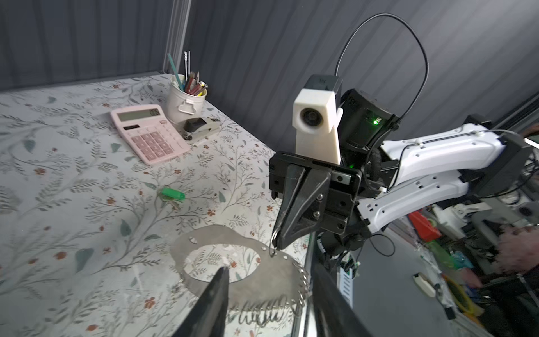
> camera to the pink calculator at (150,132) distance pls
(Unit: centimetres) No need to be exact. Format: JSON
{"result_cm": 46}
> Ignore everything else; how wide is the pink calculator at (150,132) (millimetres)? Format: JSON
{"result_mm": 152}
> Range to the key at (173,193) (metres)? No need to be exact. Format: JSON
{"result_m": 0.40}
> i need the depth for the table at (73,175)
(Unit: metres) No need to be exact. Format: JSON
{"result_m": 0.34}
